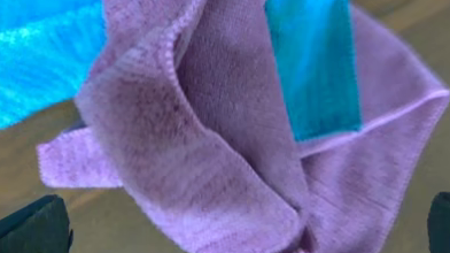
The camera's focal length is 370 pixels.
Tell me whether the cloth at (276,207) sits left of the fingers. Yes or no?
No
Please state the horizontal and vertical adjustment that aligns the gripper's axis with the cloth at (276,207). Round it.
2 centimeters to the right; 6 centimeters down
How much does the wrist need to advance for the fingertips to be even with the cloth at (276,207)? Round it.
7 centimeters
